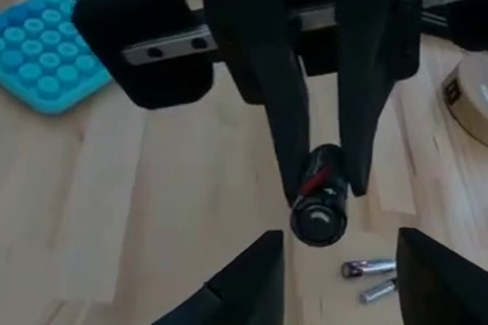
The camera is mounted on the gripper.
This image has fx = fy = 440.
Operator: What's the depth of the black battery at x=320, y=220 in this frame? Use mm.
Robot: Approx. 109 mm.
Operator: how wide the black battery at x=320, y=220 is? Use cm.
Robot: Approx. 1.3 cm.
